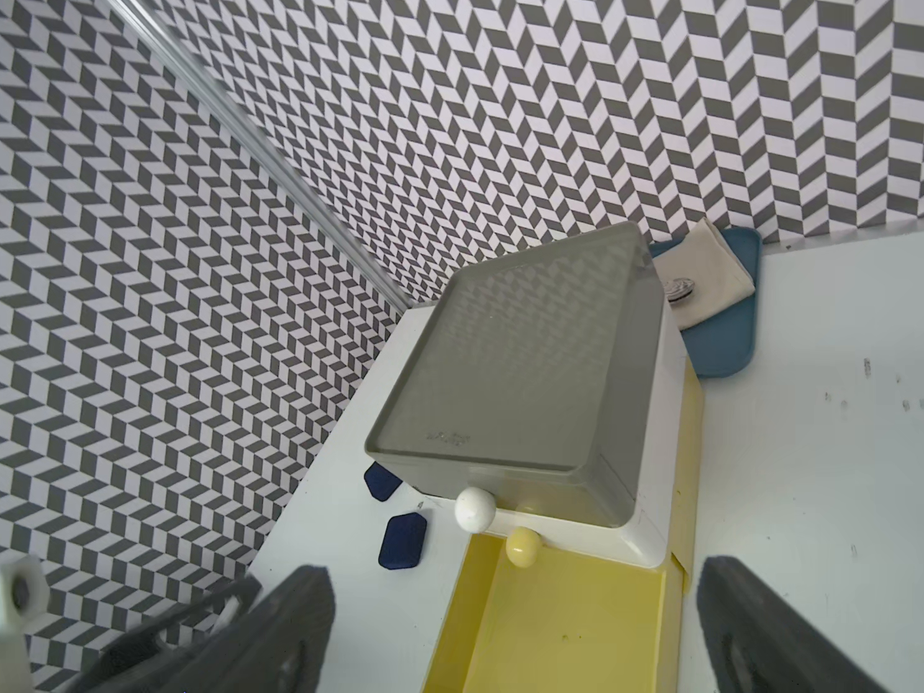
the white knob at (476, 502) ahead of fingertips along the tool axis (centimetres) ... 14.0
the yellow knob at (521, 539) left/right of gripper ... right
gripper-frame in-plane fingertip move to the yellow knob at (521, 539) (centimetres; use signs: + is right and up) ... 2.5, -18.4
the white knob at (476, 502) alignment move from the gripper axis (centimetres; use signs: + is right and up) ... -0.9, -12.8
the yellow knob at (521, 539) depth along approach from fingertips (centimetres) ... 16.0
